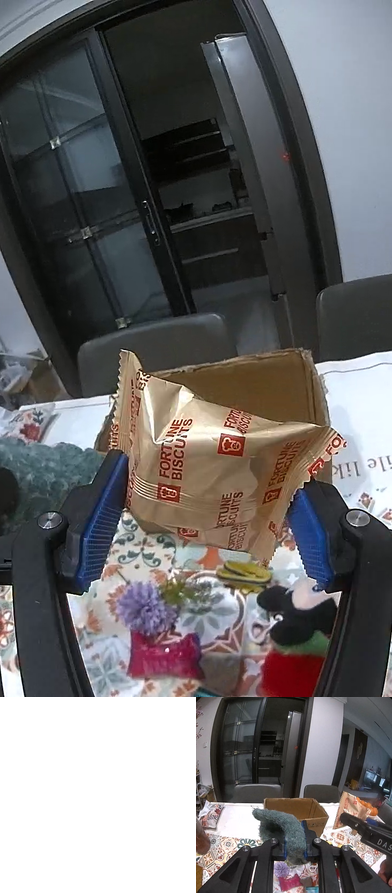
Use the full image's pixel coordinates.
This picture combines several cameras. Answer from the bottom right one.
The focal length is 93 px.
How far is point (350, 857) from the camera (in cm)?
5.1
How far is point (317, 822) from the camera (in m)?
0.308
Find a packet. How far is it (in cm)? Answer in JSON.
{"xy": [349, 811], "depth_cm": 13.9}
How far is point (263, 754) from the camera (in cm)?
305.8
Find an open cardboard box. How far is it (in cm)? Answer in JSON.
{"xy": [296, 808], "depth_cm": 43.9}
